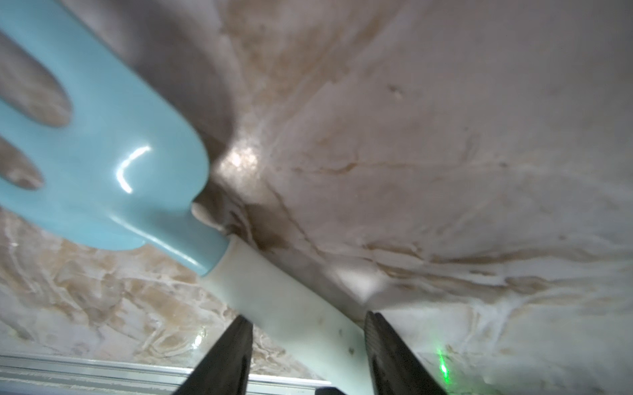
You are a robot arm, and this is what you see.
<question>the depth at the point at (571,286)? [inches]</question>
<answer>about 3.3 inches</answer>
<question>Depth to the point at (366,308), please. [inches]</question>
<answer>about 4.0 inches</answer>
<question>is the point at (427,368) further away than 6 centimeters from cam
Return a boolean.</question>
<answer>true</answer>
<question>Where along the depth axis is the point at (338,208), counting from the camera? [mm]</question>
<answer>about 71 millimeters</answer>
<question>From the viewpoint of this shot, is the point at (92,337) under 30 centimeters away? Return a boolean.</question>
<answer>true</answer>
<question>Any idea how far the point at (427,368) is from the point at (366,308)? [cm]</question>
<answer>about 7.0 centimeters</answer>
